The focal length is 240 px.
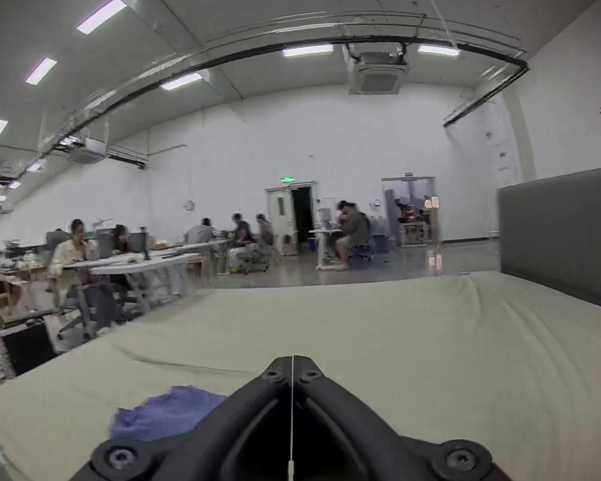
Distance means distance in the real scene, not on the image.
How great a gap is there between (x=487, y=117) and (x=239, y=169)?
8.573m

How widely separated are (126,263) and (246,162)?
678.5cm

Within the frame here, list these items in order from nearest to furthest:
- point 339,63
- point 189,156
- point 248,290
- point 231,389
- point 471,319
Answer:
point 231,389 → point 471,319 → point 248,290 → point 339,63 → point 189,156

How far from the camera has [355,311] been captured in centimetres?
94.4

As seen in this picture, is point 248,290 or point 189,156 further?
point 189,156

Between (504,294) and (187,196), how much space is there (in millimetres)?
8450

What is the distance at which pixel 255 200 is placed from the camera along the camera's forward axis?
7.406m

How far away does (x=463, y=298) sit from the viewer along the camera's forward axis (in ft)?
2.912

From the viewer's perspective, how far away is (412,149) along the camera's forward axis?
6752 millimetres

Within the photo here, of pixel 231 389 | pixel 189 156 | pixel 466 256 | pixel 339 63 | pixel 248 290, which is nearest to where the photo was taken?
pixel 231 389

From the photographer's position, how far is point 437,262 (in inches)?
174.42

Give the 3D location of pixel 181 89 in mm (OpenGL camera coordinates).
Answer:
(-3497, 4603, -5922)

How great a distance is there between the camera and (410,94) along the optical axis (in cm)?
659.7

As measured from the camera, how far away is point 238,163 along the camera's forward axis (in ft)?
24.272

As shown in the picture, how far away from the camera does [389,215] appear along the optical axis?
6.993 m

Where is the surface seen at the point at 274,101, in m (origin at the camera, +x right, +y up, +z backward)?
(-0.790, 4.522, -7.159)

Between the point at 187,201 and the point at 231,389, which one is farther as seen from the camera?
the point at 187,201

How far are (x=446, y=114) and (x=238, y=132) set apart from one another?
686.6cm

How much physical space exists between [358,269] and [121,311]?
12.621 feet

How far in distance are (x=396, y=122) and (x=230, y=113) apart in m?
5.387

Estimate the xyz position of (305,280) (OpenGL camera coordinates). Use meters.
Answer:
(0.075, -0.650, -3.898)

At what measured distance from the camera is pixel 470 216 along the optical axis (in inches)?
260.40

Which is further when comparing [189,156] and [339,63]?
[189,156]
